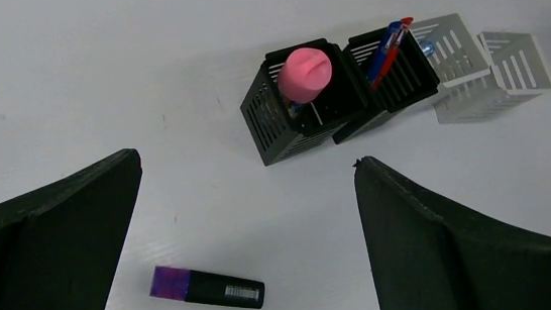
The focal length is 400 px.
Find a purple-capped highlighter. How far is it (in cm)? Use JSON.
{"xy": [182, 285], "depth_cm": 35.0}
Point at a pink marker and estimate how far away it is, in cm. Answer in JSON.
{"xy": [307, 71], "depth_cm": 33.4}
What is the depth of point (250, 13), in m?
0.502
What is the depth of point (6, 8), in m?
0.420
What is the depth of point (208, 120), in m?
0.433
